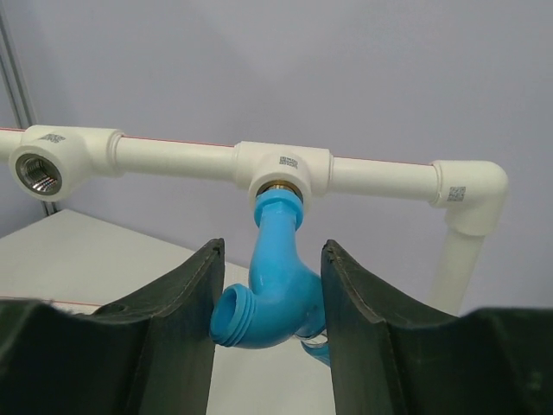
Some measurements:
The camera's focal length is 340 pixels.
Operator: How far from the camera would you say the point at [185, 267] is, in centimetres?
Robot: 10.8 centimetres
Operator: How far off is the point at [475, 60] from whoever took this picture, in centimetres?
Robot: 42.4 centimetres
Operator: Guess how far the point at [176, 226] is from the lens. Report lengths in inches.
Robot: 30.7 inches
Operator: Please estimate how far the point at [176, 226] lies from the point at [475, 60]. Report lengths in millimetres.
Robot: 644 millimetres
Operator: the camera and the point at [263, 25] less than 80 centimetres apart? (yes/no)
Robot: yes
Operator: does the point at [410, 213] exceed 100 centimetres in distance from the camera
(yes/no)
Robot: no
